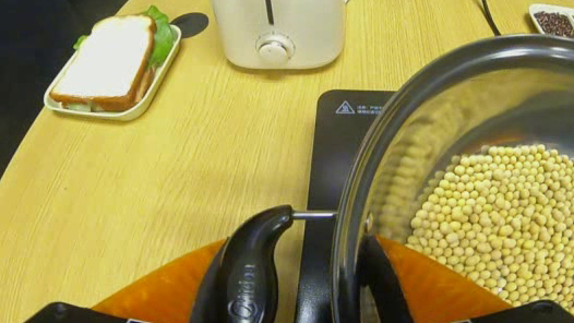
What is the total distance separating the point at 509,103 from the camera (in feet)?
0.60

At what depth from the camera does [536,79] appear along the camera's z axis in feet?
0.55

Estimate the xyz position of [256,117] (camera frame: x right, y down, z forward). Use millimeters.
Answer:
(-26, -42, 294)

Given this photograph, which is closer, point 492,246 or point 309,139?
point 492,246

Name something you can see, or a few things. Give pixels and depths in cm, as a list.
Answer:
- black induction cooktop [342, 135]: 23.4 cm
- steel pot [534, 202]: 18.0 cm
- wooden table [139, 169]: 27.4 cm

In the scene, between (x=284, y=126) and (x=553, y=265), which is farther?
(x=284, y=126)

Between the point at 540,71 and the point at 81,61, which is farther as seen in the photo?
the point at 81,61

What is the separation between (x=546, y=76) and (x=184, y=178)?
0.883 ft

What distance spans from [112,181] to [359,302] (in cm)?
23.3

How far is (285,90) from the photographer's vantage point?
30.9cm

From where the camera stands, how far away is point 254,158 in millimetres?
272

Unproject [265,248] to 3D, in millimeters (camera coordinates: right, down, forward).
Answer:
(-9, 39, 135)

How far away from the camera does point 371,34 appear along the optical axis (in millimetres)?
345

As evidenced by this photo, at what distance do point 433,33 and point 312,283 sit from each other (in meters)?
0.32

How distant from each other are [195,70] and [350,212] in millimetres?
265

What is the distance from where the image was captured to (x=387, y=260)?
12.1 cm

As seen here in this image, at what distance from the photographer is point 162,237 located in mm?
241

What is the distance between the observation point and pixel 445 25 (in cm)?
34.3
